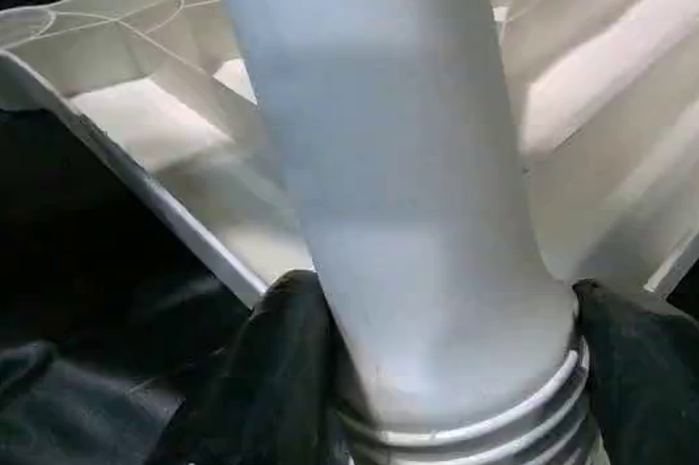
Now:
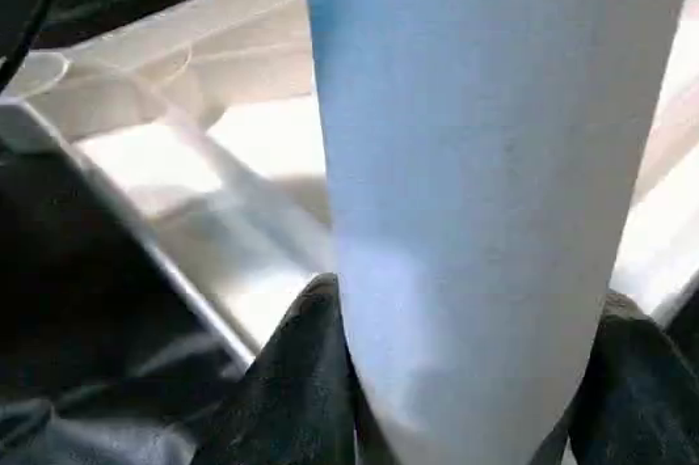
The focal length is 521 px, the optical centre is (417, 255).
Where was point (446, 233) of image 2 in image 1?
out of view
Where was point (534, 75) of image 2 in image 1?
out of view
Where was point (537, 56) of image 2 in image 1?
out of view
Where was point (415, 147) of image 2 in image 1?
out of view
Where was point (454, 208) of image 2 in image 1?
out of view
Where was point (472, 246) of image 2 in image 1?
out of view
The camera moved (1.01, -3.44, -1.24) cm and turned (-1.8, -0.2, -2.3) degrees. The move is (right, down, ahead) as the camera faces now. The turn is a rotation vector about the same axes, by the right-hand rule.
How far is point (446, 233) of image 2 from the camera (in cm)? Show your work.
Match in image 1: out of view, so can't triangulate
Estimated depth: about 6.2 cm
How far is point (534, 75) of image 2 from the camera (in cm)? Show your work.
Match in image 1: out of view, so can't triangulate
Estimated depth: about 5.2 cm
